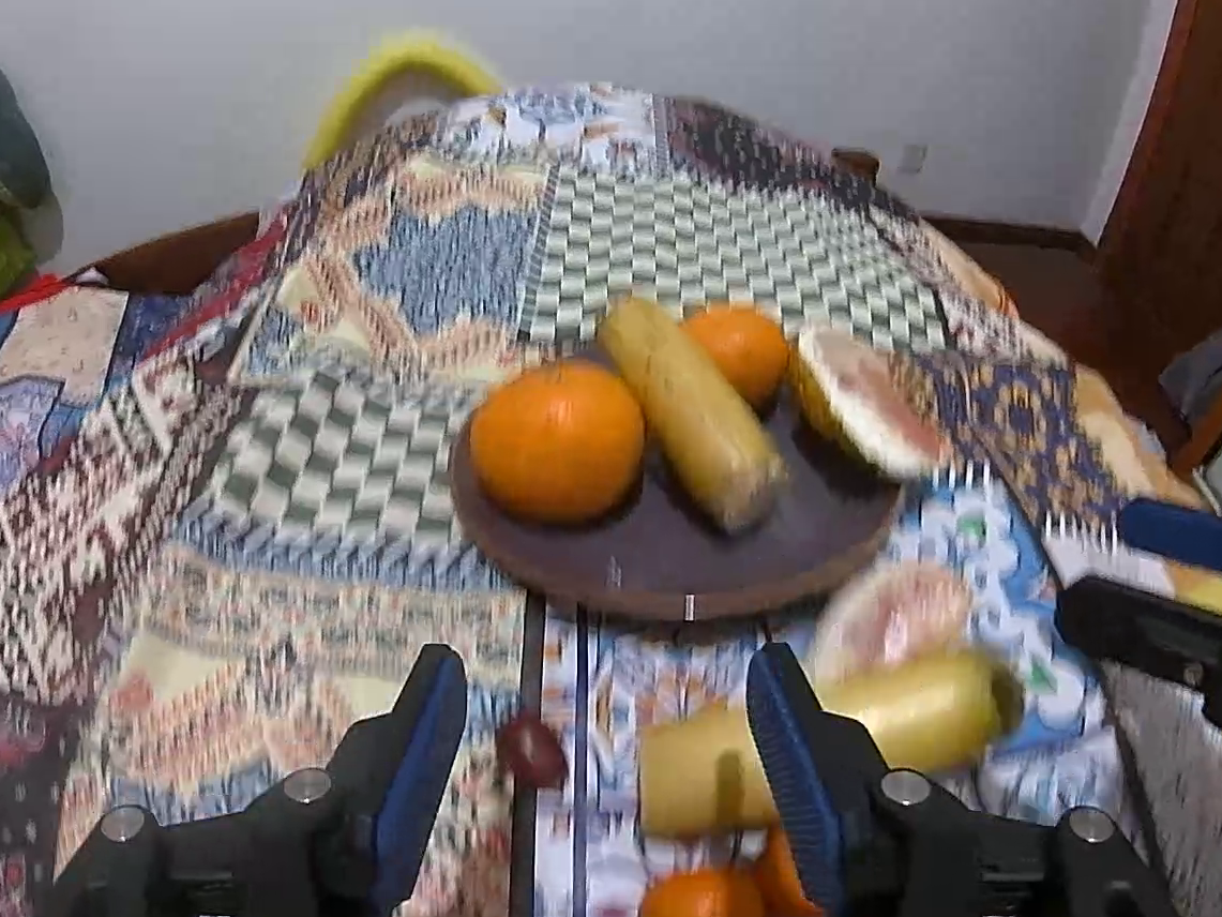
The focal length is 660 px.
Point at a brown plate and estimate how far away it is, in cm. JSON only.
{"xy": [652, 558], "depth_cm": 24.1}
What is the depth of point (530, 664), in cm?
21.6
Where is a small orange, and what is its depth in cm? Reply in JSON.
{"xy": [557, 437], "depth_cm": 23.3}
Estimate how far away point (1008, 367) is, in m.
0.326
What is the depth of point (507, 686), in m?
0.210
